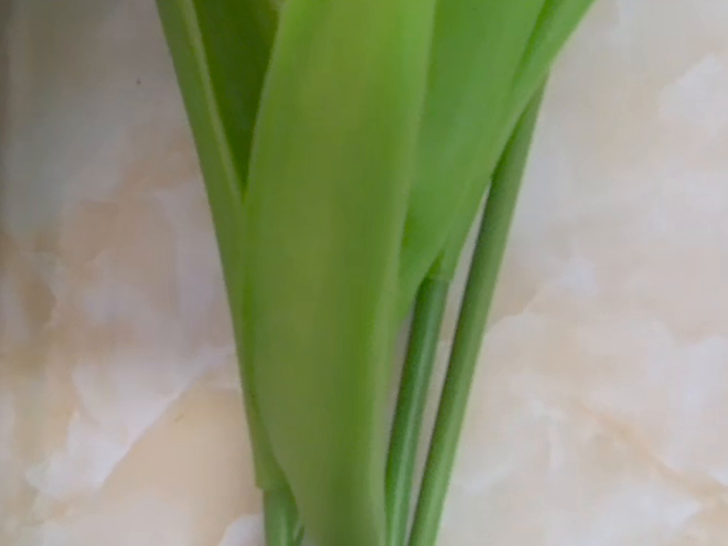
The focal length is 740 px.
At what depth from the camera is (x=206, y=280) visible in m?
0.14

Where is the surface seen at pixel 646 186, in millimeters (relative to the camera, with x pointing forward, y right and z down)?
(131, 49, -14)

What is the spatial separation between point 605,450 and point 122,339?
0.09 metres

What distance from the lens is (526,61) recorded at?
10.0cm

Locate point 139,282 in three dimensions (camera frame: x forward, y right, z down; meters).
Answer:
(0.140, -0.043, 0.002)

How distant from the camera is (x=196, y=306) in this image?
139 mm

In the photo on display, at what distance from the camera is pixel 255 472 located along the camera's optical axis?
14.1cm

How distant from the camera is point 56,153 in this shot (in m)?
0.14

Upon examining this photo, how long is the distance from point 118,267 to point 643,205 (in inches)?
3.81

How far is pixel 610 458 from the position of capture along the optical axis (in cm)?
13.7

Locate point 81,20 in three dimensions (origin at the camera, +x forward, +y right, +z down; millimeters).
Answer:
(135, -53, -44)

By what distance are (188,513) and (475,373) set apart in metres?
0.06

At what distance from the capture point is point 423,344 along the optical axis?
0.422 feet

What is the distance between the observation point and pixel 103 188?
0.14 metres

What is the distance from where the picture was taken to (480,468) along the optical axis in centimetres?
13.9

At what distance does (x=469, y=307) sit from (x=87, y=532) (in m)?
0.09
